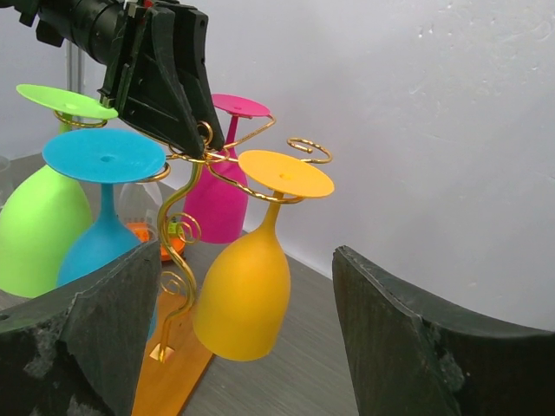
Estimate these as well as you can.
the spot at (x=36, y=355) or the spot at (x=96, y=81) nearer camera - the spot at (x=36, y=355)
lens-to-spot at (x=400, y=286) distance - 0.100 m
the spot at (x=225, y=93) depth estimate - 0.758 m
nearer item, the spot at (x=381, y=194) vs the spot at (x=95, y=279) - the spot at (x=95, y=279)
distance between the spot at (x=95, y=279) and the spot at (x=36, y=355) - 0.037 m
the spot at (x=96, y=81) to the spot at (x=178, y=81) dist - 0.734 m
